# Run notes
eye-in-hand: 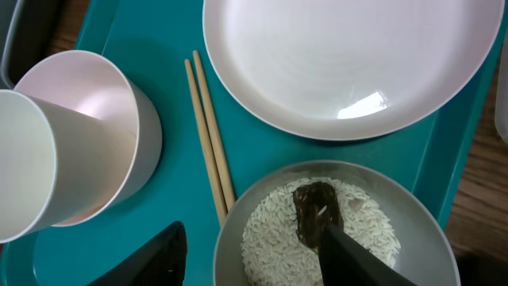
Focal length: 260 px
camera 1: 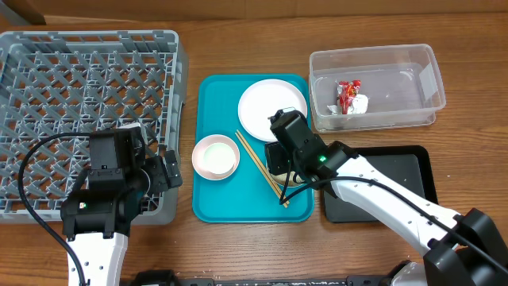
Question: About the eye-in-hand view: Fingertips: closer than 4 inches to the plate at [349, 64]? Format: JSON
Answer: {"result": false}

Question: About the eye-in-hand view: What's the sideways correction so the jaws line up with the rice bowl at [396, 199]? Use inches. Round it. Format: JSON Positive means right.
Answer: {"right_in": 3}

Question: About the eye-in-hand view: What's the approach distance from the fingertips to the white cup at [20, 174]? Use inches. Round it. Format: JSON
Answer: {"result_in": 2}

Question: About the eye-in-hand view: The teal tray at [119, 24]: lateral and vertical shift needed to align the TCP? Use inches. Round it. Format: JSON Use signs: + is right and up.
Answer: {"right_in": -5, "up_in": 3}

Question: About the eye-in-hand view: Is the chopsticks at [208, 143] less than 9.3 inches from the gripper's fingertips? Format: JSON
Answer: {"result": true}

